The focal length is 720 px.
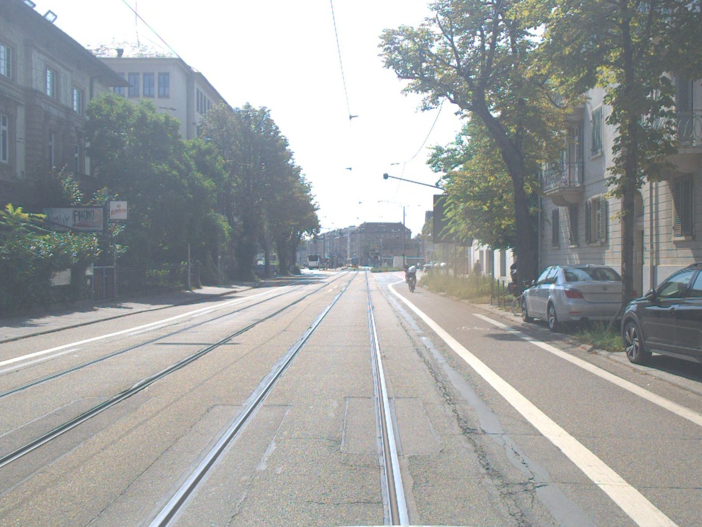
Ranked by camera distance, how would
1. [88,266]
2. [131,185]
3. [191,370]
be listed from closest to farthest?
1. [191,370]
2. [88,266]
3. [131,185]

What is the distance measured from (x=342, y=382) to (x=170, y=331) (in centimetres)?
887

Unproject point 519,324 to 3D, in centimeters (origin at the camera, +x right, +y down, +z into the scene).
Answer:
(428, 148, 1820)

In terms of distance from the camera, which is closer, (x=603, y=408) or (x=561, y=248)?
(x=603, y=408)

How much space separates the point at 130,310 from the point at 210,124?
139 ft

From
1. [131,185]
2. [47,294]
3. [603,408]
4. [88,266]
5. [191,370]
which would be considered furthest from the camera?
[131,185]

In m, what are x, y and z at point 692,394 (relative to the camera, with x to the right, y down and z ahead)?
(4.21, 1.54, 8.77)

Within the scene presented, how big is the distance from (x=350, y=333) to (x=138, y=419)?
920 centimetres

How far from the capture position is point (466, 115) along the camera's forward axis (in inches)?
910

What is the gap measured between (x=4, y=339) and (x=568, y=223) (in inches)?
932

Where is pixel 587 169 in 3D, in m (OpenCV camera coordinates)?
(9.76, -3.68, 29.47)

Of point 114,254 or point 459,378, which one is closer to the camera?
point 459,378

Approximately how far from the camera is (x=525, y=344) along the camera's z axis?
1382cm

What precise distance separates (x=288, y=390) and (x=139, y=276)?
28171mm

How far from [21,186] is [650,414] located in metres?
30.0

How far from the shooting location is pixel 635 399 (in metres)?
8.36

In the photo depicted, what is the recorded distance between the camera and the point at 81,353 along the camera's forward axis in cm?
1274

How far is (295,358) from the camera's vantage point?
12133 mm

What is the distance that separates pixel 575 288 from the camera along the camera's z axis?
15.5m

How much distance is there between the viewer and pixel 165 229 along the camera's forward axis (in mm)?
36212

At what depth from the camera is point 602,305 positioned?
15.2 meters

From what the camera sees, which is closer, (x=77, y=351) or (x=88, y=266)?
(x=77, y=351)

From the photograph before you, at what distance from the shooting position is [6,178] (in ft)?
112
